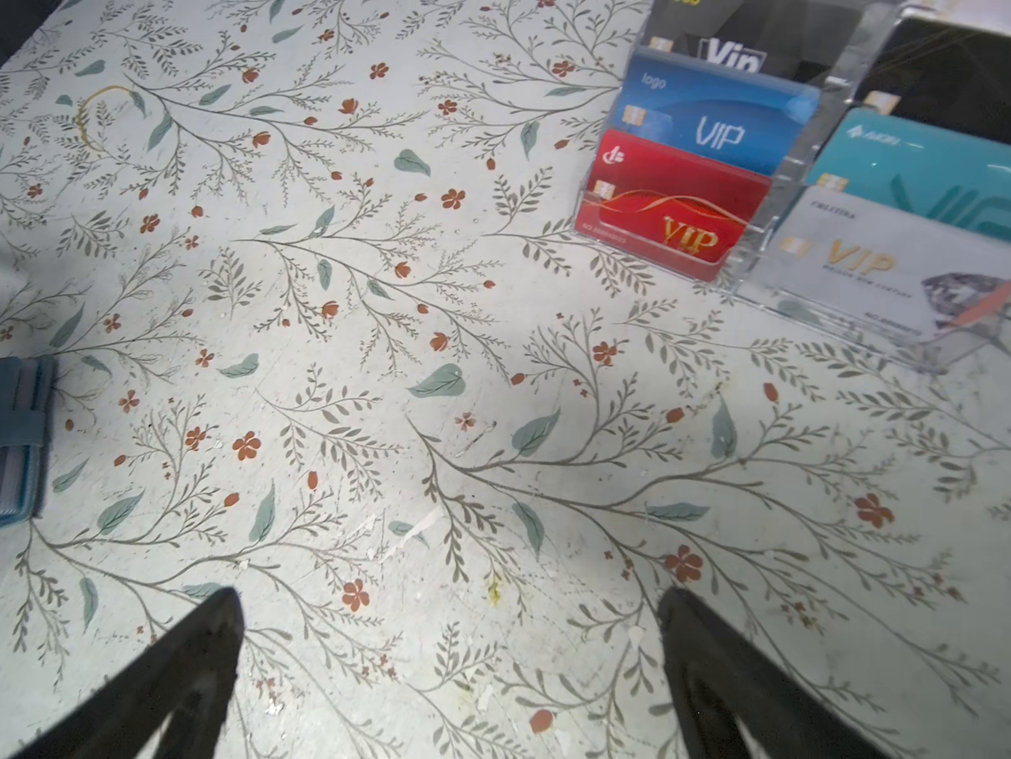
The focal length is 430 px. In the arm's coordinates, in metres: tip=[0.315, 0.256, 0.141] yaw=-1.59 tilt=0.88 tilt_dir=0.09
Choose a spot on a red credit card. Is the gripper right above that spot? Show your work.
Red credit card: at (667, 196)
Where the gripper would land: (486, 586)
Offset right in the image ≈ 0.109 m
Offset up in the image ≈ 0.181 m
Image right, in the arm's axes = (cos(yaw), sin(yaw)) = (cos(-1.59), sin(-1.59)) = (-0.019, -1.000)
Image up, in the arm's axes = (-sin(yaw), cos(yaw)) = (1.000, -0.019)
Move = offset right · image right + offset up · image up = 0.109 · (-0.019, -1.000) + 0.181 · (1.000, -0.019) = (0.179, -0.112) m
Target = tip + move = (0.315, 0.256) + (0.179, -0.112) = (0.494, 0.144) m
Distance to move = √(0.179² + (-0.112)²) = 0.211 m
Lined up (within 0.02 m)? 0.211 ≥ 0.02, so no
